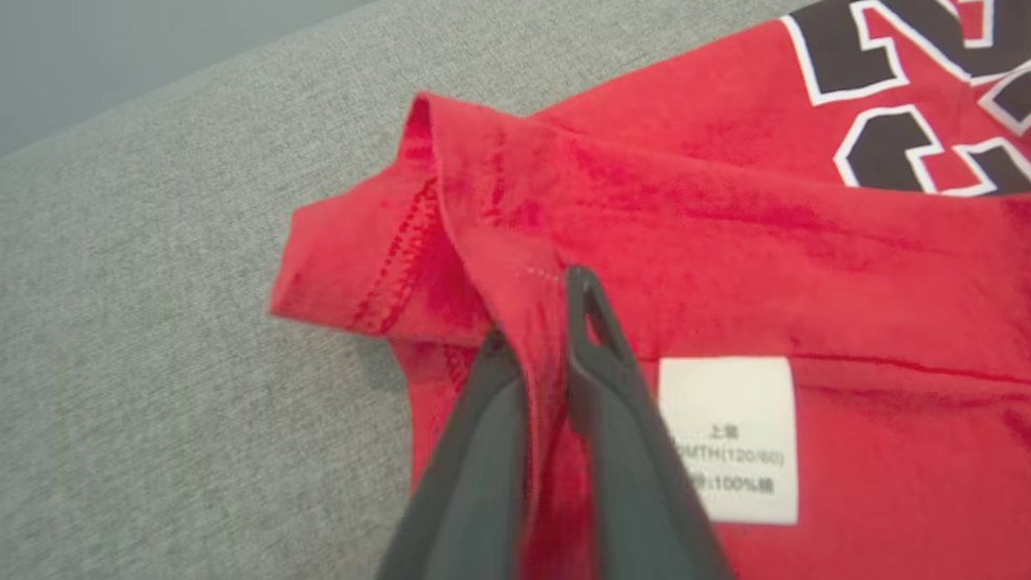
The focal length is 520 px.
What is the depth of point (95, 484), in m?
0.114
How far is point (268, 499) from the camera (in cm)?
11.0
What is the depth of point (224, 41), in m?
0.494
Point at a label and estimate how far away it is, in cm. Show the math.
Position in the image: (728, 438)
Edges: (727, 357), (730, 521)
Span in the image = sqrt((730 - 727)^2 + (521 - 357)^2) = 164 px
Real span: about 3.0 cm
Distance from the camera = focal length * real span / span in the image = 520 * 3.0 / 164 = 9.5 cm
